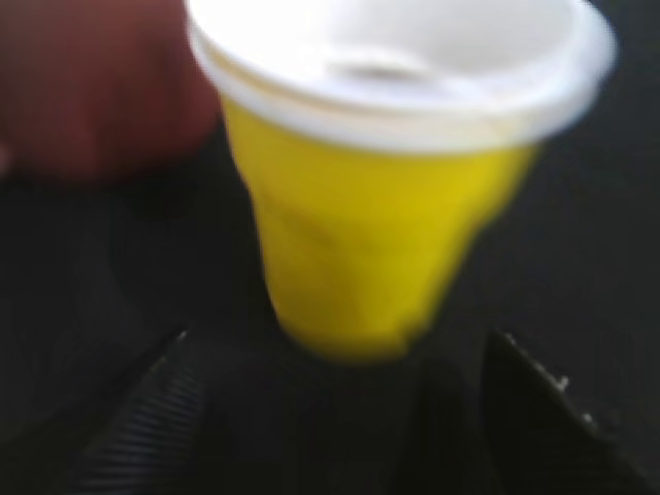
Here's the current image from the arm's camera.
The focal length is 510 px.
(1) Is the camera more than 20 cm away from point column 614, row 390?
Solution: No
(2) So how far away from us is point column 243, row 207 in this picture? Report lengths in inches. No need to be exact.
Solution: About 6 in
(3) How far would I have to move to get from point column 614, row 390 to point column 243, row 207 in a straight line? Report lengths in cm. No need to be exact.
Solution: About 11 cm
